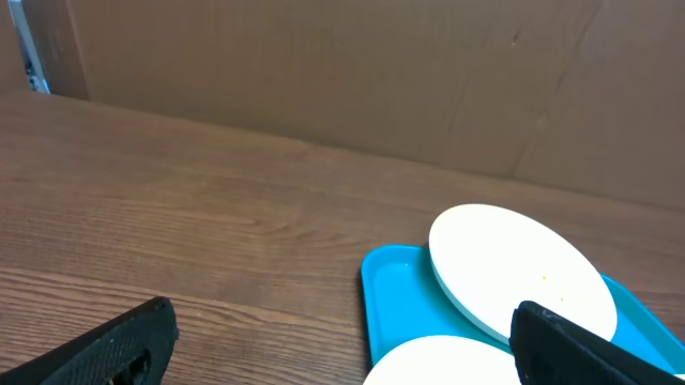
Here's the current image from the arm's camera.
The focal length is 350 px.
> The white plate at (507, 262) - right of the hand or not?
Yes
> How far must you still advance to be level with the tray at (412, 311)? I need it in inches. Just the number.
7
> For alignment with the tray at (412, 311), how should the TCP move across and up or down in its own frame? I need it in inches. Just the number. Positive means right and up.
(2, -6)
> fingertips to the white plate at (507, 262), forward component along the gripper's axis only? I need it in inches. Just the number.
9
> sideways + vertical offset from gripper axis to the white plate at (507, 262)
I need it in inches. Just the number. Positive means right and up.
(7, -7)
